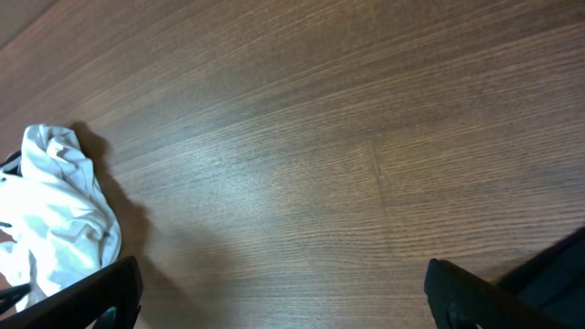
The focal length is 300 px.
Question: fingertips to the white cloth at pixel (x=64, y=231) under 20 cm?
Answer: no

